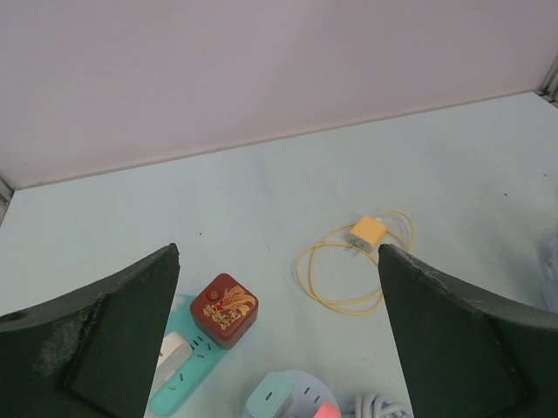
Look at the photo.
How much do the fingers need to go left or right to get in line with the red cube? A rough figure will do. 6 centimetres left
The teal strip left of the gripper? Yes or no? Yes
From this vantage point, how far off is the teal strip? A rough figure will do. About 37 centimetres
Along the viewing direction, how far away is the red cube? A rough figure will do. About 35 centimetres
